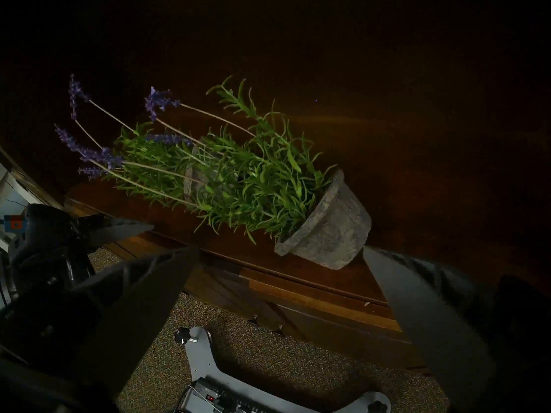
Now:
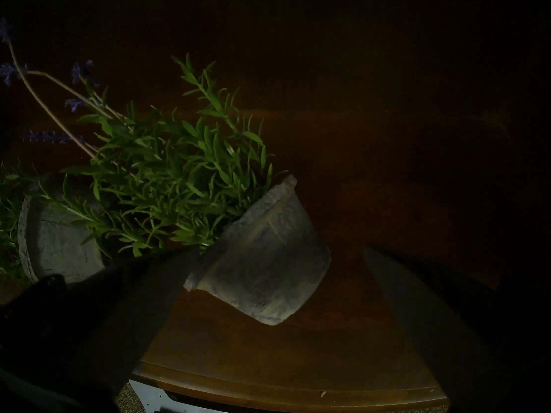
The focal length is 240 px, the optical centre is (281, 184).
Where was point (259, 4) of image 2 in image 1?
[350, 43]
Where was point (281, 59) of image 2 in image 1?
[362, 81]
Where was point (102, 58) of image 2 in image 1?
[235, 72]
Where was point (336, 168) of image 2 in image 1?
[397, 160]
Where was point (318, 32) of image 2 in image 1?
[390, 63]
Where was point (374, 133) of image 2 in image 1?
[431, 139]
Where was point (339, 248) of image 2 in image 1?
[391, 211]
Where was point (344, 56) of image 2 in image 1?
[409, 80]
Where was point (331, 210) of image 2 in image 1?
[389, 187]
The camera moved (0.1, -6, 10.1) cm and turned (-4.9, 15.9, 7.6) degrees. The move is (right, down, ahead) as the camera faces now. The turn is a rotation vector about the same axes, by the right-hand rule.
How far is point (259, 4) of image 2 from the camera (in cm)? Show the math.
Match in image 1: (350, 43)
Lens distortion: too large to triangulate
Estimated depth ≈ 20.3 cm
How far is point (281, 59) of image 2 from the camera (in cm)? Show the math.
Match in image 1: (362, 81)
Lens distortion: small
Corrected for the turn = (362, 81) rotated by (4.9, -15.9, -7.6) degrees = (279, 56)
Parallax in y = 56 - 59 = -3 px, too small to triangulate
Estimated depth ≈ 24.9 cm
